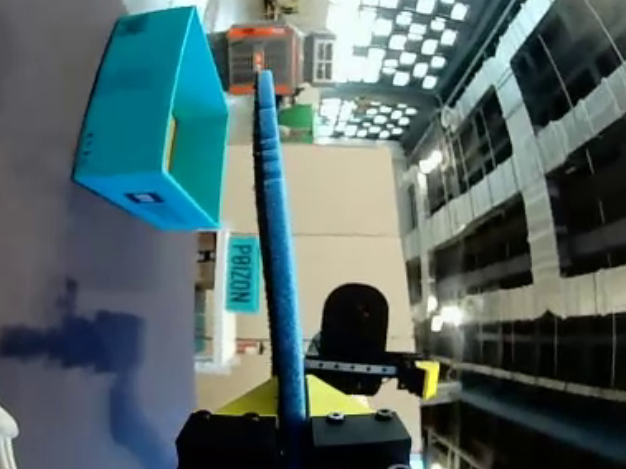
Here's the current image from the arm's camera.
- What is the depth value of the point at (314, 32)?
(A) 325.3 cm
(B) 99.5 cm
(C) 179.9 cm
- (A)
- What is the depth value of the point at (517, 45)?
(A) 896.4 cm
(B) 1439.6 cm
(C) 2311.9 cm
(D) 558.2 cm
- (D)
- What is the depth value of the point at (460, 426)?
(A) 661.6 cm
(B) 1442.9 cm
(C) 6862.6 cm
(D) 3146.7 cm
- (A)
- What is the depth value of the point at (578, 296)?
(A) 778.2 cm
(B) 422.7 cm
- (B)
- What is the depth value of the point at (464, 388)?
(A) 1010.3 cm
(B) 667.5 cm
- (B)
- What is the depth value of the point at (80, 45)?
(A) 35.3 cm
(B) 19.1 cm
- (A)
